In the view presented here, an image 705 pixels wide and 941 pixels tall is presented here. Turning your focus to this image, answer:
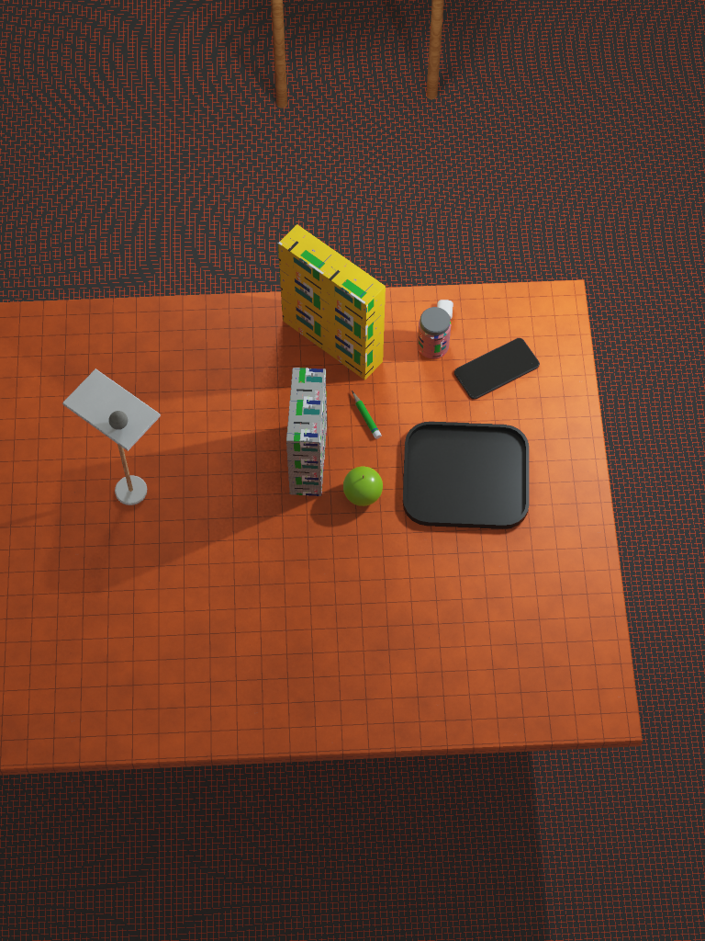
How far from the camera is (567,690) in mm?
3148

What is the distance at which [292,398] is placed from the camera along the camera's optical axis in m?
3.170

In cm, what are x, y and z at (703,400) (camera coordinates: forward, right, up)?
(412.6, 81.1, 16.2)

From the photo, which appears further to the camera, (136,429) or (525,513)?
(525,513)

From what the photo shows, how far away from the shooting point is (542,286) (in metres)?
3.531

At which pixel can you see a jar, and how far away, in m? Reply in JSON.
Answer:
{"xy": [433, 333], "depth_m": 3.369}

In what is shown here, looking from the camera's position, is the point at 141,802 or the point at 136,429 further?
the point at 141,802

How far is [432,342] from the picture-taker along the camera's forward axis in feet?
11.136

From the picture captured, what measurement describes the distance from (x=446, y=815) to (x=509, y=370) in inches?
37.03

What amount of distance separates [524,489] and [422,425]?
22.7 centimetres

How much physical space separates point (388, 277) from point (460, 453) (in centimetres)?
102.2

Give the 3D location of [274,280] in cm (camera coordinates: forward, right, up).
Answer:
(427.2, -18.8, 45.3)

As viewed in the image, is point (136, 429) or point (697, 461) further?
point (697, 461)

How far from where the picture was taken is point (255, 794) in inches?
145.62

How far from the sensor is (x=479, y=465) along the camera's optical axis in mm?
3347

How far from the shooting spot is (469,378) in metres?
3.426

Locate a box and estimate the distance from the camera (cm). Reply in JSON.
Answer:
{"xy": [331, 301], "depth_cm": 328.0}

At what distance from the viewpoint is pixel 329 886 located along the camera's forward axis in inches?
142.22

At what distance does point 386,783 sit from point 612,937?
549 millimetres
